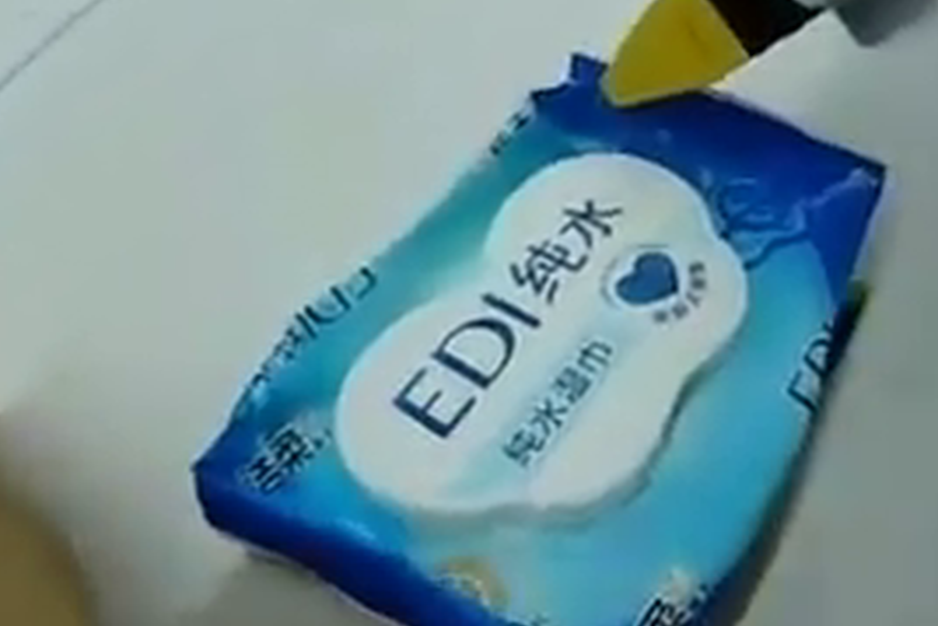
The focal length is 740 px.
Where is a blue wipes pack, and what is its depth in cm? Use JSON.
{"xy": [533, 431], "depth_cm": 15.9}
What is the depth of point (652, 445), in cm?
15.5
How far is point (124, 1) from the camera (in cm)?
30.1
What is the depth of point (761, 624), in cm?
17.2
